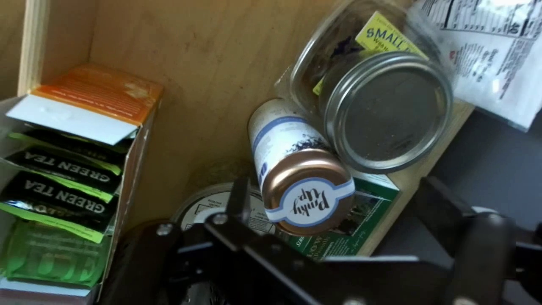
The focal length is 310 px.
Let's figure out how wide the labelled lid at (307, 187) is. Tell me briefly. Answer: Approximately 64 millimeters.
